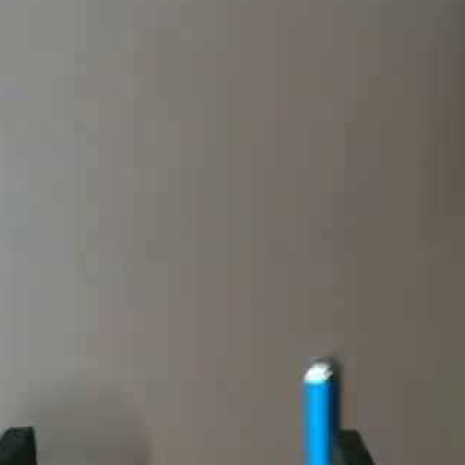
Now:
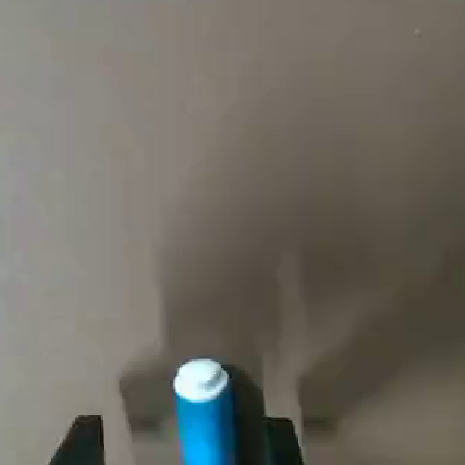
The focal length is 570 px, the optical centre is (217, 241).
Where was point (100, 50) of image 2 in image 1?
[286, 244]
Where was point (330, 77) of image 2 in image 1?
[372, 256]
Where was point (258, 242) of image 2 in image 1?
[341, 320]
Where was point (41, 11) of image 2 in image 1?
[265, 229]
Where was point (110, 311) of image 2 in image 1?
[277, 348]
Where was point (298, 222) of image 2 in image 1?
[357, 312]
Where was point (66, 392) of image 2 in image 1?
[253, 385]
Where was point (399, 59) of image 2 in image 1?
[398, 250]
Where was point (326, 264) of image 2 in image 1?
[368, 330]
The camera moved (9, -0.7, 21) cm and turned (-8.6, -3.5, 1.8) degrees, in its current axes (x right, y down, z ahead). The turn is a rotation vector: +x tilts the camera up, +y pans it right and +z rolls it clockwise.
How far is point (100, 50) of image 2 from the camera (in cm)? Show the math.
Match in image 1: (286, 244)
Lens distortion: small
Without the rotation = (286, 244) rotated by (8.6, 3.5, -1.8) degrees = (321, 155)
Disparity in x = 321 - 100 = 221 px
Pixels from centre = 321 - 217 = 104 px
Depth = (focal length * move right - pixels from centre * move ahead) / disparity = (570 * 9 - 104 * 21) / 221 = (5130 - 2184) / 221 = 2946 / 221 = 13.3 cm
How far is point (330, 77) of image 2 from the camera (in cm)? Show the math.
Match in image 1: (372, 256)
Lens distortion: small
Without the rotation = (372, 256) rotated by (8.6, 3.5, -1.8) degrees = (411, 164)
Disparity in y = 164 - 77 = 87 px
Pixels from centre = 164 - 241 = -77 px
Depth = (focal length * move down - pixels from centre * move ahead) / disparity = (570 * (-0.7) - (-77) * 21) / 87 = (-399 - (-1617)) / 87 = 1218 / 87 = 14.0 cm
